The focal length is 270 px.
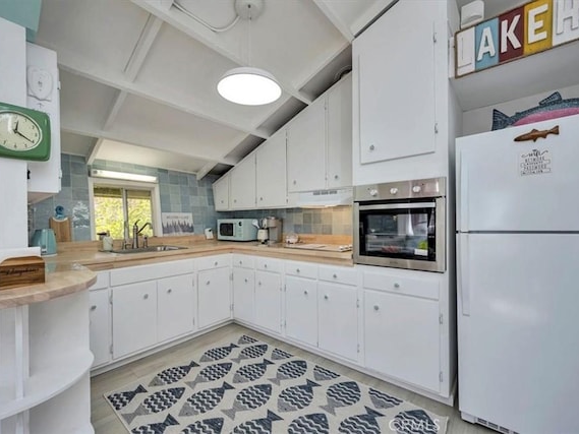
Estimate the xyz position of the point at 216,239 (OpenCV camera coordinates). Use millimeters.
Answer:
(-1076, 323, 3871)

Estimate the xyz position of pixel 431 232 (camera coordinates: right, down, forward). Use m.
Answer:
(0.95, 0.10, 1.87)

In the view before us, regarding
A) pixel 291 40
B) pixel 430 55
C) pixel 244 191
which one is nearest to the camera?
pixel 430 55

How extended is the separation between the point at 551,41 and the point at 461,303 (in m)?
1.55

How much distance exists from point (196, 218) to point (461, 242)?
3104mm

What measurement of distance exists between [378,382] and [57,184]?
2.48 metres

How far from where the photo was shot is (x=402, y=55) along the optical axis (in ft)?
6.58

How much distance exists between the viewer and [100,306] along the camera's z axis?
83.1 inches

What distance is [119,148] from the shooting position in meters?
2.85

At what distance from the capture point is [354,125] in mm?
2260

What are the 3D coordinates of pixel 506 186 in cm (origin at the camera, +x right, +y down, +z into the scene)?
(122, -17, 160)

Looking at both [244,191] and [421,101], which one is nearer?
[421,101]

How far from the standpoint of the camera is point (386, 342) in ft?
6.72

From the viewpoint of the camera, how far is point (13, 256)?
3.46 feet

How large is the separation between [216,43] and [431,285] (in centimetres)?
236

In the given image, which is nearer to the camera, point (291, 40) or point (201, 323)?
point (291, 40)

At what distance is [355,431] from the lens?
1619mm

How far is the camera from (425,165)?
1923mm

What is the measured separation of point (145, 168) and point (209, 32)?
187 centimetres

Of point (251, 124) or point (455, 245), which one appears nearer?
point (455, 245)

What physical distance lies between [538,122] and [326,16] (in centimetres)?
160

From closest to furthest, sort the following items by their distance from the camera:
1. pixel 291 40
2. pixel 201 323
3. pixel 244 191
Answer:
pixel 291 40 → pixel 201 323 → pixel 244 191

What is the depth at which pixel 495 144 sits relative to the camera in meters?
1.64
